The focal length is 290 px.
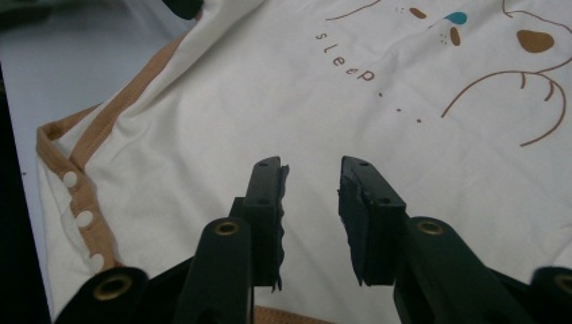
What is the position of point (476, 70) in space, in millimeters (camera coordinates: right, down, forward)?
(124, -59, 188)

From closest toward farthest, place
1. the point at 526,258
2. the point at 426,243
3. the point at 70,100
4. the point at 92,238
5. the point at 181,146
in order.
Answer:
1. the point at 426,243
2. the point at 526,258
3. the point at 92,238
4. the point at 181,146
5. the point at 70,100

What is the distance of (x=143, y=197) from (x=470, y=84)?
0.683 feet

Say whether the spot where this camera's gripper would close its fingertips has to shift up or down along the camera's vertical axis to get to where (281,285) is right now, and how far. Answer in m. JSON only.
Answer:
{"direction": "down", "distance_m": 0.050}

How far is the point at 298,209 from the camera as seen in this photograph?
153 mm

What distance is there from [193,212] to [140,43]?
15.9 centimetres

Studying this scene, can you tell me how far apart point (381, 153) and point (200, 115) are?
11.5cm

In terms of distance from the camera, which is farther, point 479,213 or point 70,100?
point 70,100

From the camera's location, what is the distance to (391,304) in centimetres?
12.7

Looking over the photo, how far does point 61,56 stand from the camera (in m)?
0.23

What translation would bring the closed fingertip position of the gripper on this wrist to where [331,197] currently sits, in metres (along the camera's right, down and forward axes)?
(0.015, 0.012, 0.042)

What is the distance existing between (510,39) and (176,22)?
25.2 centimetres

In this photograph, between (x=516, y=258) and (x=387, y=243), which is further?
(x=516, y=258)

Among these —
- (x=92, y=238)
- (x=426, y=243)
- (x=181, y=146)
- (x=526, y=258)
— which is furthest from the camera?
(x=181, y=146)

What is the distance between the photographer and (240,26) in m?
0.23

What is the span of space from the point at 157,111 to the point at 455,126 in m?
0.19

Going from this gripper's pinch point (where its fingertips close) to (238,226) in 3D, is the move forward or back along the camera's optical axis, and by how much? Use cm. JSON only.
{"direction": "back", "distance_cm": 4.2}

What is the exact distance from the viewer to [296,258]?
0.459ft

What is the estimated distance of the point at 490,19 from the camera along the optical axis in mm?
211

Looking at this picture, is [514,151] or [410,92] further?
[410,92]

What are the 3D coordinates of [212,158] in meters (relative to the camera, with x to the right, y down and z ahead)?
(-0.043, -0.002, 0.172)

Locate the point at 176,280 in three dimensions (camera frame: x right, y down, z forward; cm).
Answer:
(-2.4, 2.6, 6.4)

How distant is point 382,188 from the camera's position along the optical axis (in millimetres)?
81

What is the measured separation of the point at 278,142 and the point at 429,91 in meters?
0.10

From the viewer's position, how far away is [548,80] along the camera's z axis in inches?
7.06

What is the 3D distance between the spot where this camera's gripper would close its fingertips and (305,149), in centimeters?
6.0

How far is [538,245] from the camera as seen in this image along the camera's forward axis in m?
0.13
